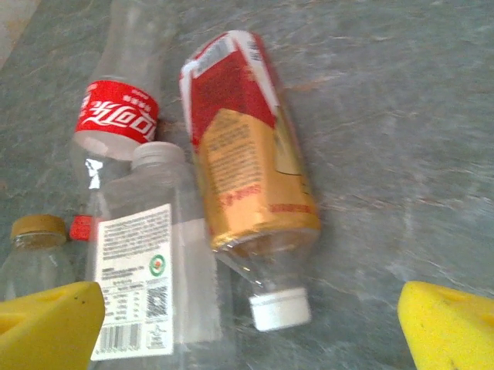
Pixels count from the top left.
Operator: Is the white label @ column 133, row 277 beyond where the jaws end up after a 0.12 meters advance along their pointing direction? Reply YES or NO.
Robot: NO
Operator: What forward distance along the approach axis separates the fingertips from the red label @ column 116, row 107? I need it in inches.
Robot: approx. 6.7 inches
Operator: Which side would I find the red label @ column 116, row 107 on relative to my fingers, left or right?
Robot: left
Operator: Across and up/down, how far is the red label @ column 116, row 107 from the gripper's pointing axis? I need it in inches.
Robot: left by 4.2 inches; up by 0.9 inches
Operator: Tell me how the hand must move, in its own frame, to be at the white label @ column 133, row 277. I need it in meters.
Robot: left by 0.072 meters; down by 0.060 meters; forward by 0.071 meters
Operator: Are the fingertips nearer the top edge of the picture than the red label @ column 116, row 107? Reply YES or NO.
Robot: NO
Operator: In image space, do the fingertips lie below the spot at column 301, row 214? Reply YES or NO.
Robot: YES
